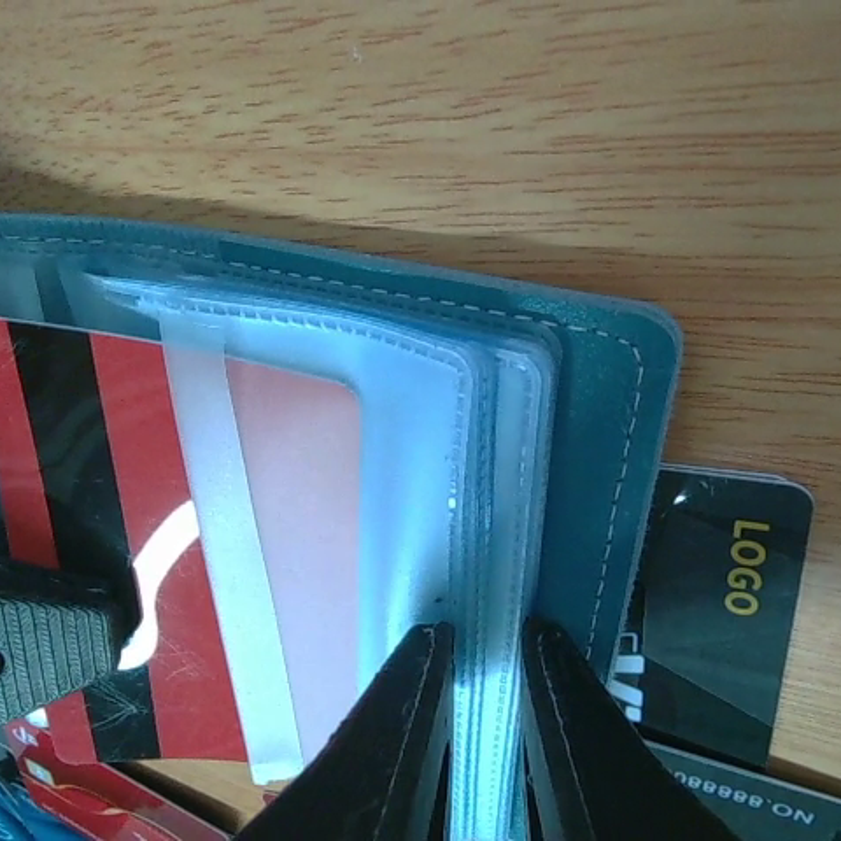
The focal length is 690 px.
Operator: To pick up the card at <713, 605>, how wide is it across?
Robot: 20 mm.
